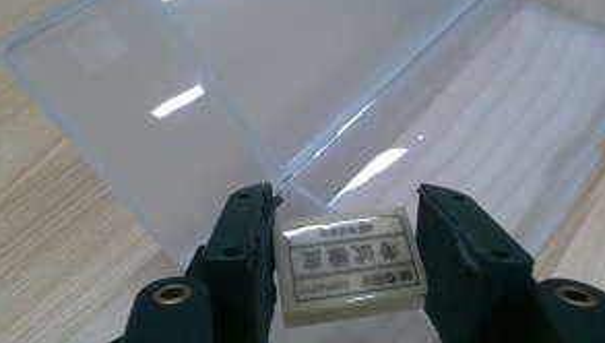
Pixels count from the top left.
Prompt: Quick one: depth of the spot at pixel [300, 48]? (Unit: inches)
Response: 5.9 inches

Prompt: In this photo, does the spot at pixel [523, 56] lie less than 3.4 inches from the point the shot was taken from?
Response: no

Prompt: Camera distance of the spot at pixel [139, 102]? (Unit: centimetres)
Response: 12.0 centimetres

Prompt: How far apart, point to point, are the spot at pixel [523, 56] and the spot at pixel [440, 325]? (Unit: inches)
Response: 6.3 inches

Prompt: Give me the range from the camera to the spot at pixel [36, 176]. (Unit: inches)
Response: 6.7 inches

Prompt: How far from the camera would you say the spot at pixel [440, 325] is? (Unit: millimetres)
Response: 85 millimetres

